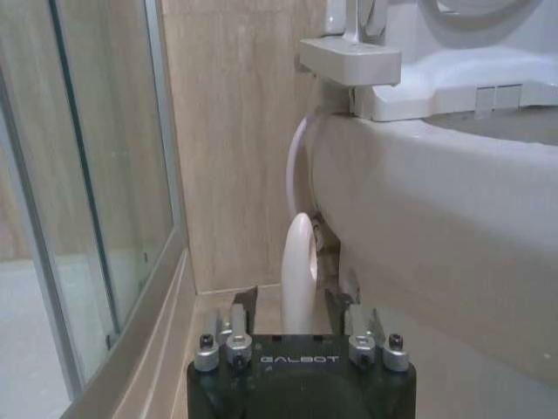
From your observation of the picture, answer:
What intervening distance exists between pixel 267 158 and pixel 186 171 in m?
0.219

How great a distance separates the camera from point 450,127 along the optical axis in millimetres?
458

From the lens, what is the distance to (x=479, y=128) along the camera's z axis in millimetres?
466

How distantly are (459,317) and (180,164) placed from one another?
665 mm

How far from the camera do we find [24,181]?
1.001 feet

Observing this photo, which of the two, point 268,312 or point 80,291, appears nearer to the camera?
point 80,291

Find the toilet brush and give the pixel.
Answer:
[299,274]

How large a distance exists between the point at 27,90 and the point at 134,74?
0.337 metres

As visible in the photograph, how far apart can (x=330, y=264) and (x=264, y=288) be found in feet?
0.667

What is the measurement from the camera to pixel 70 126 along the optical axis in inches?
14.74

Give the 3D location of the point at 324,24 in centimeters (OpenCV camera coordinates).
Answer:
(9.4, -30.2, 60.2)

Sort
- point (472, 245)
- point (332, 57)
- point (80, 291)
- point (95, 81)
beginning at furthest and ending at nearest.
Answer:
1. point (95, 81)
2. point (80, 291)
3. point (332, 57)
4. point (472, 245)

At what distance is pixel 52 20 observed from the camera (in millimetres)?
347

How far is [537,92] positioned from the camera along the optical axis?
1.492ft

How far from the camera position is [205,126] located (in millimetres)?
746

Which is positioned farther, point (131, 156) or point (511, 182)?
point (131, 156)

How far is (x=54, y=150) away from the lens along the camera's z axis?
0.345 m

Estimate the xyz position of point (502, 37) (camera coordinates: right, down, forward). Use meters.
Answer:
(0.374, -0.220, 0.471)
